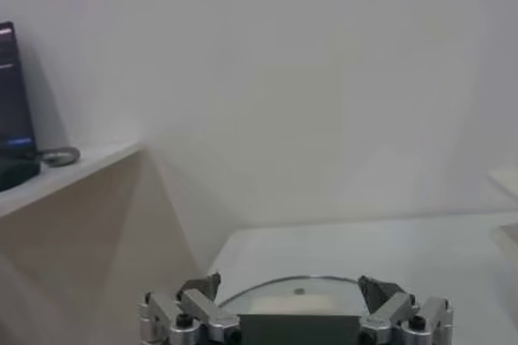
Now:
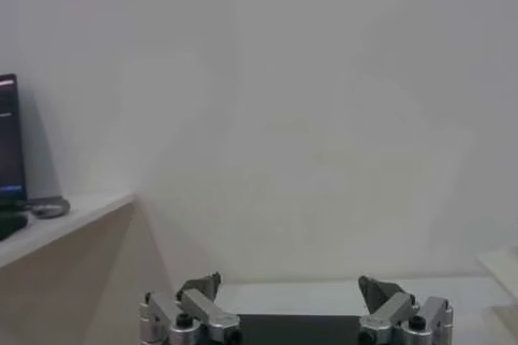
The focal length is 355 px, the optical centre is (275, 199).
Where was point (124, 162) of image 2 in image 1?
[130, 110]
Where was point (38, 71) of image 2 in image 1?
[34, 17]
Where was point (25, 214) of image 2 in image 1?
[37, 162]
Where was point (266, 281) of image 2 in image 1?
[276, 225]
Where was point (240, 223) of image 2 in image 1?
[249, 168]
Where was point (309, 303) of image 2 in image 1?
[319, 243]
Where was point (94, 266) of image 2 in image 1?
[108, 216]
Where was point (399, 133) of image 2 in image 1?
[409, 67]
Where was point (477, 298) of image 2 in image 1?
[486, 232]
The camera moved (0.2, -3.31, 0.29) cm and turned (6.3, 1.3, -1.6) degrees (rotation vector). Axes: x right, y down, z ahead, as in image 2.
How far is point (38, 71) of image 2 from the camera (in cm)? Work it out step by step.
In image 1: (34, 17)
Lens distortion: small
With the camera's turn undone = (34, 17) rotated by (-6.3, -1.3, 1.6) degrees = (39, 55)
Parallax in y = 55 - 71 = -16 px
Pixels from centre = 55 - 199 = -144 px
Depth = (focal length × move down - pixels from centre × move ahead) / parallax = (355 × (-3.31) - (-144) × 0.29) / (-16) = (-1175.05 - (-41.76)) / (-16) = -1133.29 / (-16) = 70.8 cm
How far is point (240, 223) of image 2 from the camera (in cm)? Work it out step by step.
In image 1: (249, 168)
Lens distortion: small
With the camera's turn undone = (249, 168) rotated by (-6.3, -1.3, 1.6) degrees = (241, 206)
Parallax in y = 206 - 223 = -17 px
Pixels from centre = 206 - 199 = 7 px
Depth = (focal length × move down - pixels from centre × move ahead) / parallax = (355 × (-3.31) - 7 × 0.29) / (-17) = (-1175.05 - 2.03) / (-17) = -1177.08 / (-17) = 69.2 cm
